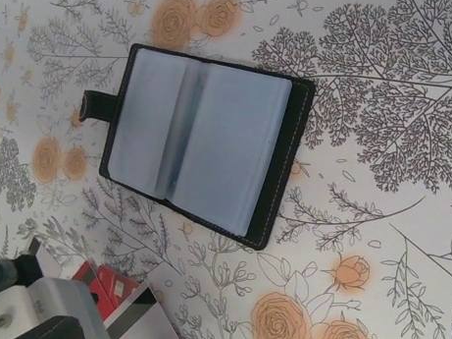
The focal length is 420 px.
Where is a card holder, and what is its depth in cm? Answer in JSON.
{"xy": [204, 144], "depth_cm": 27.1}
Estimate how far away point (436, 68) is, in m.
0.211
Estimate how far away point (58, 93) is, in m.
0.367
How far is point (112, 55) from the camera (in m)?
0.334
